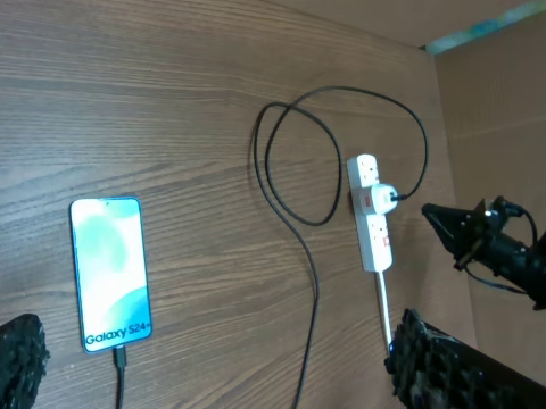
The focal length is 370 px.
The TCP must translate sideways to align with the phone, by 4.7in to the left.
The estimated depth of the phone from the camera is 15.5in.
